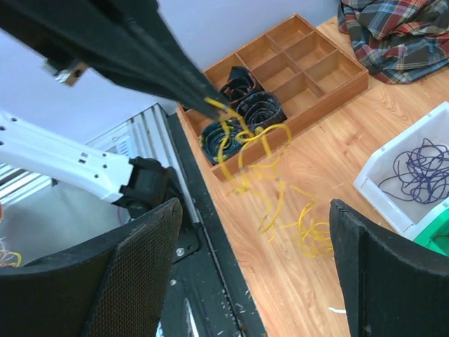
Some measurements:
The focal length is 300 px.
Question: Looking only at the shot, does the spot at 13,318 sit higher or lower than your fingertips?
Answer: In the shot, the spot at 13,318 appears lower than the fingertips.

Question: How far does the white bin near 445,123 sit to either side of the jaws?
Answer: Estimate: 27.5 cm right.

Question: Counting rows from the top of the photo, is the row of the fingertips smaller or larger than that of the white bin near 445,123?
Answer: The row number is larger for the fingertips.

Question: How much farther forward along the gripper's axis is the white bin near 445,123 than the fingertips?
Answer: About 26.6 cm.

